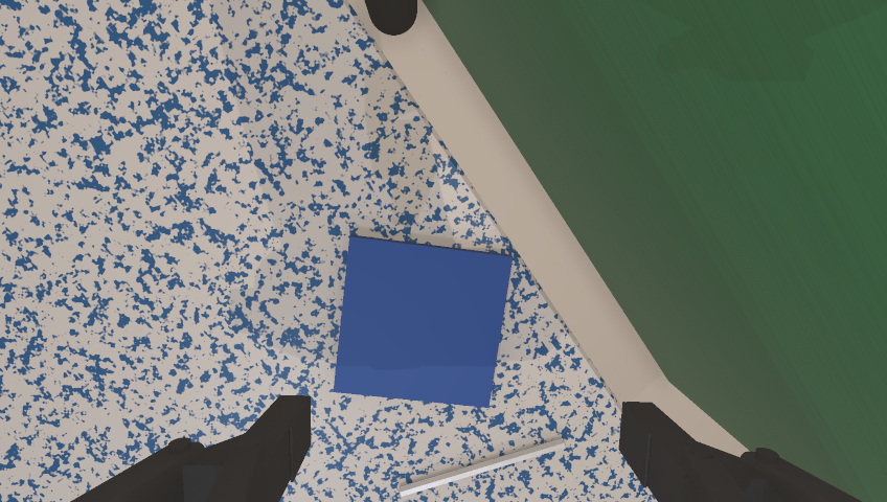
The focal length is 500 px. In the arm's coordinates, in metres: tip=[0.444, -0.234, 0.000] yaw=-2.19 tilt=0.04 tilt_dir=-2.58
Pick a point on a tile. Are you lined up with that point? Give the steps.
Tile: pixel (421, 321)
Going straight down, the gripper lands at: (449, 333)
Gap right in the picture ≈ -0.013 m
Gap up in the picture ≈ 0.006 m
Picture right, in the arm's axes = (cos(yaw), sin(yaw)) = (cos(-2.19), sin(-2.19)) = (-0.580, -0.814)
Picture up, in the arm's axes = (-sin(yaw), cos(yaw)) = (0.814, -0.580)
Move = gap right × picture right + gap up × picture up = -0.013 × (-0.580, -0.814) + 0.006 × (0.814, -0.580) = (0.012, 0.007) m
New position = tip + move = (0.444, -0.234) + (0.012, 0.007) = (0.456, -0.227) m
Distance to move = √(0.012² + 0.007²) = 0.014 m
Lined up (within 0.02 m)? 0.014 < 0.02, so yes
